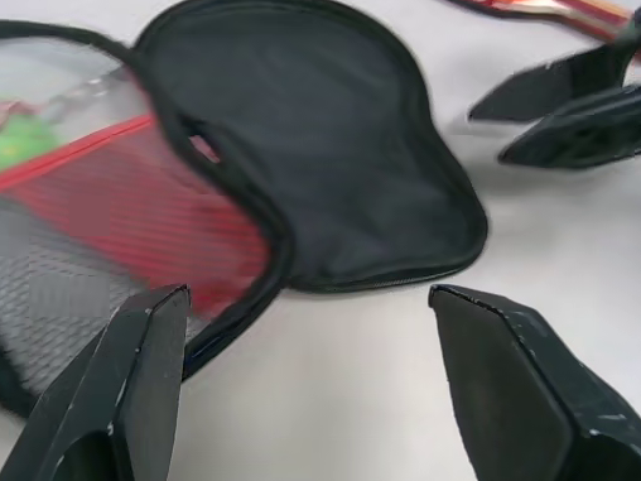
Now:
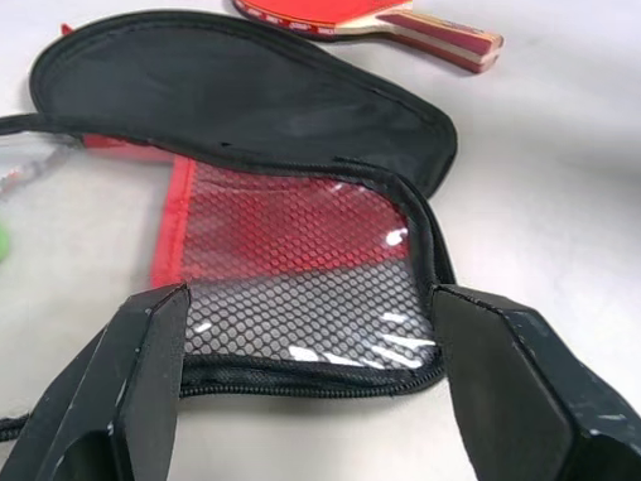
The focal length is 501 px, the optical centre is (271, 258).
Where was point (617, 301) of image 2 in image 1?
out of view
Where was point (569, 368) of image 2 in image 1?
on the gripper
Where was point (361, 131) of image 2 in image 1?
hidden
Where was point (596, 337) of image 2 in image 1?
out of view
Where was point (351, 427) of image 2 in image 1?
hidden
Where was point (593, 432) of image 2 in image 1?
on the gripper
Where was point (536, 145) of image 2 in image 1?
out of view
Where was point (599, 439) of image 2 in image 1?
on the gripper
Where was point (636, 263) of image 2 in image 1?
out of view
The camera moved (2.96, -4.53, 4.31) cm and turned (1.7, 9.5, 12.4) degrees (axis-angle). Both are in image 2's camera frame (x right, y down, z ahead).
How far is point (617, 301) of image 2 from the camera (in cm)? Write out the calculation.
In image 1: out of view, so can't triangulate
Estimated depth ≈ 21.9 cm
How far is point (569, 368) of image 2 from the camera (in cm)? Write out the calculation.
In image 1: it moves with the camera, so can't triangulate
Estimated depth ≈ 6.7 cm
